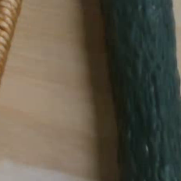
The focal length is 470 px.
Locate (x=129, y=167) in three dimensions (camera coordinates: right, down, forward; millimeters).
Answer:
(18, 36, 220)

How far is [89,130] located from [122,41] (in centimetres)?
5.1

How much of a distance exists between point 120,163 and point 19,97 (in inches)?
2.66

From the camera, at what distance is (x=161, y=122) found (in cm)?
22.1

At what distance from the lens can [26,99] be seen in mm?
255

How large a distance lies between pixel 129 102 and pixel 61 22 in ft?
0.235

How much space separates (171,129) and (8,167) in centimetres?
8.6

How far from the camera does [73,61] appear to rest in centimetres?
26.4

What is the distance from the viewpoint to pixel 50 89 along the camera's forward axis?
10.16 inches

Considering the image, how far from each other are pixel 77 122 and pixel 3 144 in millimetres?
41

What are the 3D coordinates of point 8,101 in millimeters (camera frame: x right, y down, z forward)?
(-44, 6, 254)

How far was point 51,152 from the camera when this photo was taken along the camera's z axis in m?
0.247

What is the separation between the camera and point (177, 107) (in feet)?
0.747

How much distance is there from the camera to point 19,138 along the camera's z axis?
24.8 centimetres

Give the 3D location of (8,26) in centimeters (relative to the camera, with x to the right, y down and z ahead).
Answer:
(-3.3, -2.6, 19.2)

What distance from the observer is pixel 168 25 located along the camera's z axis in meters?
0.240

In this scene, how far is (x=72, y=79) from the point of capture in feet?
0.856
